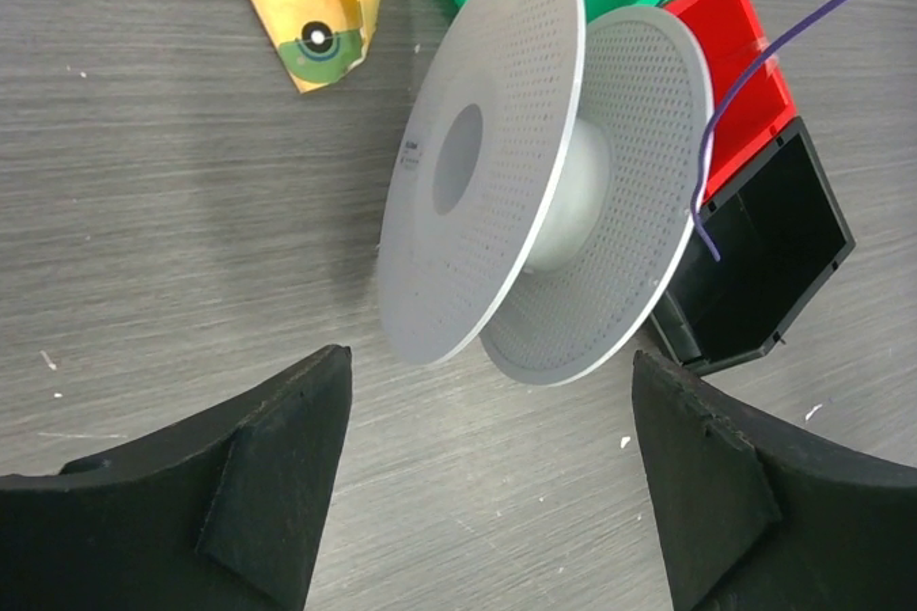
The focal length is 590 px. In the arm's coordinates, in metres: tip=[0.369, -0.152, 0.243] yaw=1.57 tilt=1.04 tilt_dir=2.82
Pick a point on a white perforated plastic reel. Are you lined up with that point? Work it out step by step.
White perforated plastic reel: at (573, 310)
Spot straight below the gripper: (314, 353)
Error right in the image: about 0.091 m
Error up in the image: about 0.020 m
Image right, in the arm's axes = (cos(yaw), sin(yaw)) = (cos(1.57), sin(1.57)) = (0.001, 1.000)
Image up, in the arm's axes = (-sin(yaw), cos(yaw)) = (-1.000, 0.001)
Move = error right * image right + error up * image up = 0.091 * (0.001, 1.000) + 0.020 * (-1.000, 0.001) = (-0.020, 0.091) m
New position = tip + move = (0.369, -0.152) + (-0.020, 0.091) = (0.349, -0.061) m
Distance to move = sqrt((-0.020)^2 + 0.091^2) = 0.093 m
Lined up (within 0.02 m)? 0.093 >= 0.02, so no
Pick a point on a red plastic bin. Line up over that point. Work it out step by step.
Red plastic bin: at (713, 10)
Spot straight below the gripper: (314, 353)
Error right in the image: about 0.261 m
Error up in the image: about 0.246 m
Image right, in the arm's axes = (cos(yaw), sin(yaw)) = (cos(1.57), sin(1.57)) = (0.001, 1.000)
Image up, in the arm's axes = (-sin(yaw), cos(yaw)) = (-1.000, 0.001)
Move = error right * image right + error up * image up = 0.261 * (0.001, 1.000) + 0.246 * (-1.000, 0.001) = (-0.246, 0.261) m
New position = tip + move = (0.369, -0.152) + (-0.246, 0.261) = (0.123, 0.109) m
Distance to move = sqrt((-0.246)^2 + 0.261^2) = 0.359 m
Lined up already (within 0.02 m)? 0.359 >= 0.02, so no
